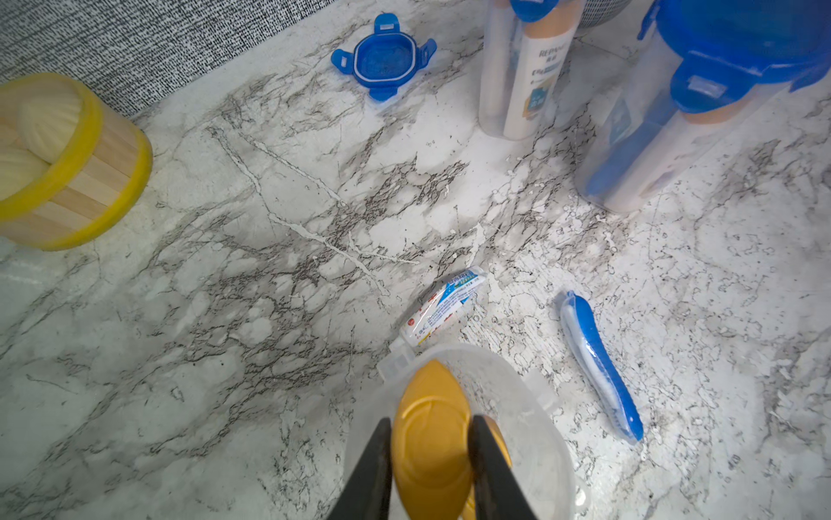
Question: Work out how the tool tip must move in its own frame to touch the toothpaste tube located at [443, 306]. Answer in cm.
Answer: 1.6 cm to the right, 5.3 cm down and 14.2 cm forward.

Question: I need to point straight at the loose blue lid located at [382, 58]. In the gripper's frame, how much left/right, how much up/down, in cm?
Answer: 5.0 cm to the left and 13.7 cm up.

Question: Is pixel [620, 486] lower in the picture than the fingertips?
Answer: Yes.

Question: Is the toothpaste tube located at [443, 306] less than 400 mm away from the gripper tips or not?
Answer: Yes.

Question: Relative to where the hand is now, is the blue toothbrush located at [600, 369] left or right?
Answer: Right.

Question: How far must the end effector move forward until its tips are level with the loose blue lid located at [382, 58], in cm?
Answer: Approximately 35.2 cm.

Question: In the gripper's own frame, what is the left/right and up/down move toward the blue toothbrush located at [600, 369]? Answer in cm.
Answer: 13.2 cm to the right and 7.7 cm down.

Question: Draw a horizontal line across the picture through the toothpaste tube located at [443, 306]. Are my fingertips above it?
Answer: No.

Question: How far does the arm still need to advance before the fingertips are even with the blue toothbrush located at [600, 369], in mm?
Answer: Approximately 100 mm.

